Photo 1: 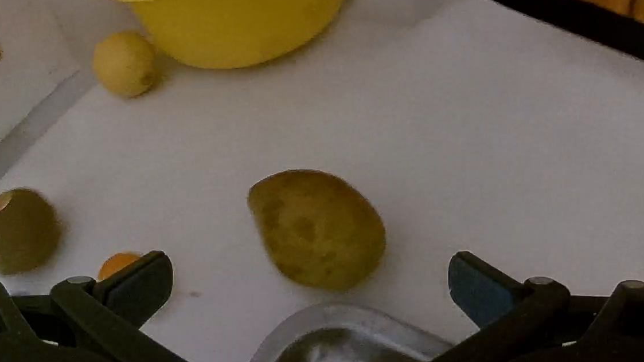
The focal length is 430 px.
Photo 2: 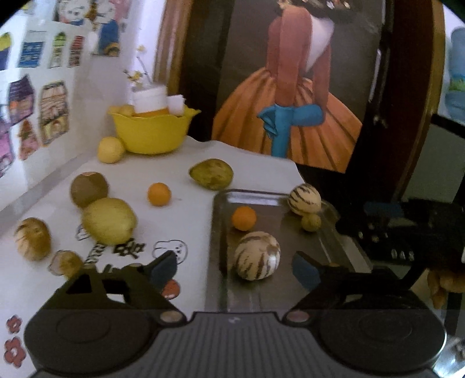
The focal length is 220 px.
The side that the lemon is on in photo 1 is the left.
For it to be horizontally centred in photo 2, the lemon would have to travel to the right.
